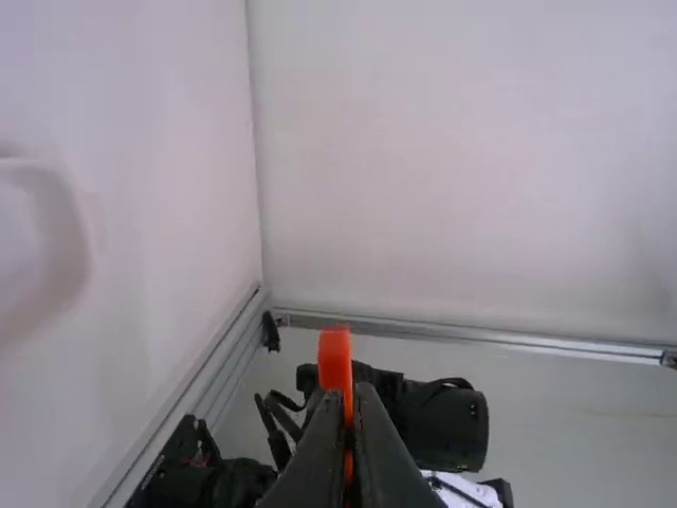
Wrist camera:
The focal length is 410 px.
> Depth estimate for the spot at pixel (x=519, y=295), please.
Options: 4099mm | 1565mm | 967mm | 2532mm
967mm
> What is the distance between the camera and the spot at pixel (x=596, y=266)?
Options: 907mm | 414mm
907mm
> What is the distance between the spot at pixel (x=596, y=266) and the spot at pixel (x=331, y=97), measured point to point?
Options: 681mm | 985mm | 1425mm
681mm
> I want to know how far the spot at pixel (x=53, y=175) is from the spot at pixel (x=477, y=183).
Options: 3062mm | 6177mm | 1518mm | 752mm
752mm
> Along the viewing direction, how far away is the spot at pixel (x=477, y=183)?
Options: 877mm | 517mm
877mm
> Tell me the distance from the camera to the spot at pixel (x=53, y=175).
Options: 344mm | 738mm
344mm
> How far does the spot at pixel (x=331, y=97) lie from the point of view of this shot?
Options: 848mm | 1397mm
848mm
